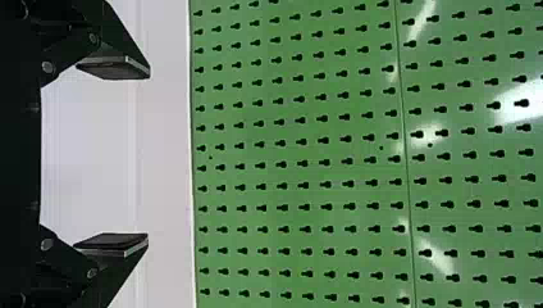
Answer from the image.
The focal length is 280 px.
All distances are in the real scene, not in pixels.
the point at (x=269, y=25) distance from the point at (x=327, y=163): 35.9 centimetres
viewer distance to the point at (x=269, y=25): 66.3 centimetres
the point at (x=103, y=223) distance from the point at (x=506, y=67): 79.5 centimetres
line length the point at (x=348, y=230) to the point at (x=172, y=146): 43.3 centimetres
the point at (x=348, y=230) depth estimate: 61.9 centimetres
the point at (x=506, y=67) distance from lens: 55.6 centimetres
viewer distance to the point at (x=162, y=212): 55.4 centimetres
